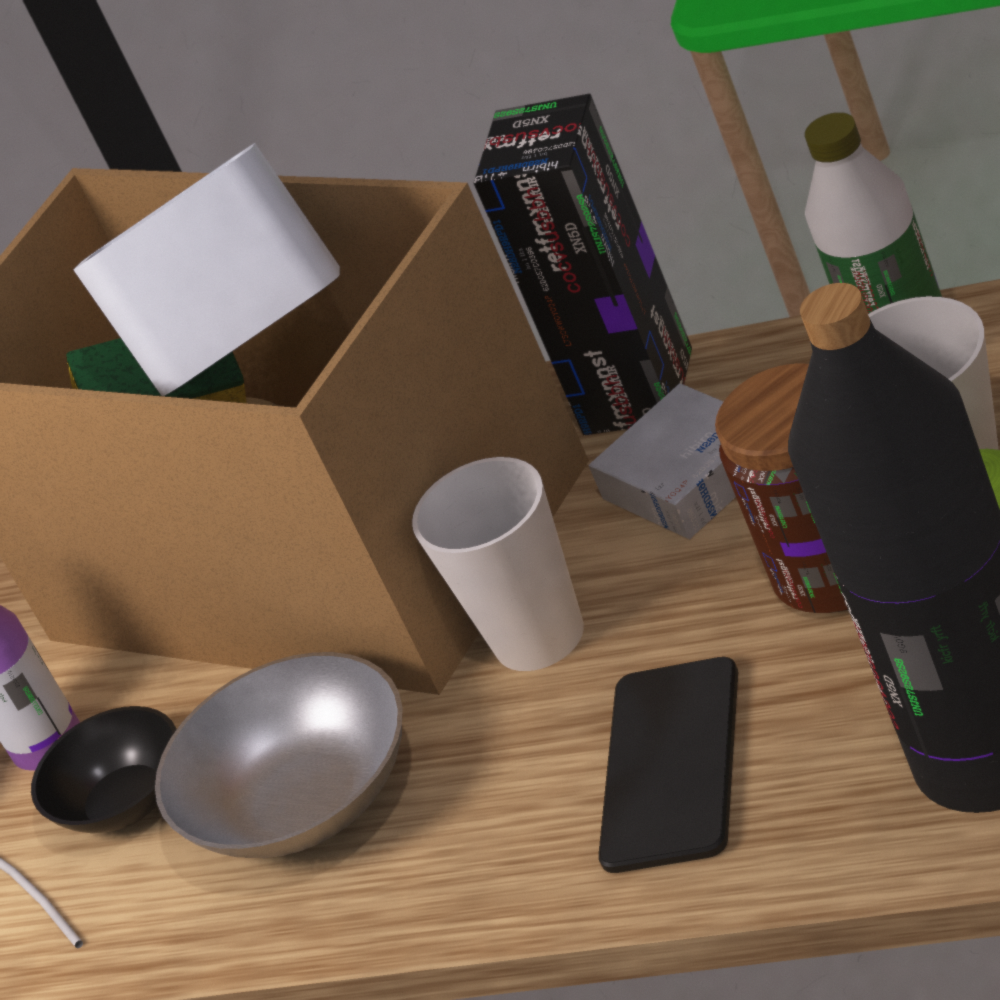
the bin at pixel 208,270 depth ... 192 cm
depth separation the bowl at pixel 103,770 to the surface at 827,41 ... 166 cm
the box at pixel 668,464 camera depth ... 201 cm
the cup at pixel 503,559 distance to camera ... 189 cm
the surface at 6,547 z distance from camera ... 208 cm
farthest of the surface at 445,922 and the surface at 721,368 ... the surface at 721,368
depth reading for the surface at 209,703 ... 197 cm
which nearer the surface at 542,655 vs the surface at 933,110 ... the surface at 542,655
